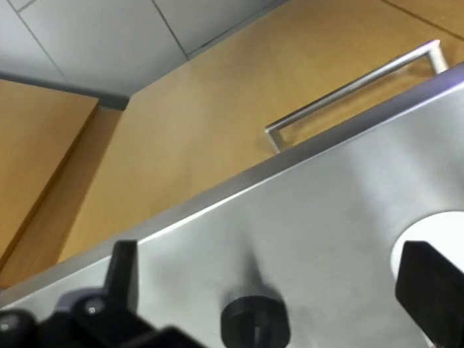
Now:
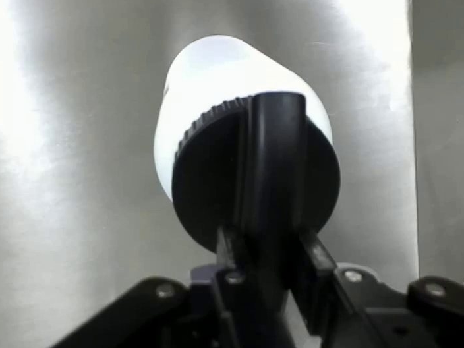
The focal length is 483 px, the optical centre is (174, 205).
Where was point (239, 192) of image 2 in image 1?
moved
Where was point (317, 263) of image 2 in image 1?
on the gripper
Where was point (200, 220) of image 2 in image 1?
moved
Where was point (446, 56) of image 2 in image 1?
out of view
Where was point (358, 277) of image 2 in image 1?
on the gripper
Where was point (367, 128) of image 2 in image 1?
out of view
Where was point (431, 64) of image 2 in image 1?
out of view
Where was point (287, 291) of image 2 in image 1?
on the gripper
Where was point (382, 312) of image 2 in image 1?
on the gripper
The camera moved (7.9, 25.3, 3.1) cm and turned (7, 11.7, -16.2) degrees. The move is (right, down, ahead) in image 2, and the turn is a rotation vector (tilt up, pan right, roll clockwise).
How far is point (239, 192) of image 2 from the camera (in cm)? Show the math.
In image 1: it moved, so can't triangulate
Depth ≈ 17.0 cm
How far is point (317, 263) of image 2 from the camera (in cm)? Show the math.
In image 1: it moves with the camera, so can't triangulate
Depth ≈ 13.8 cm
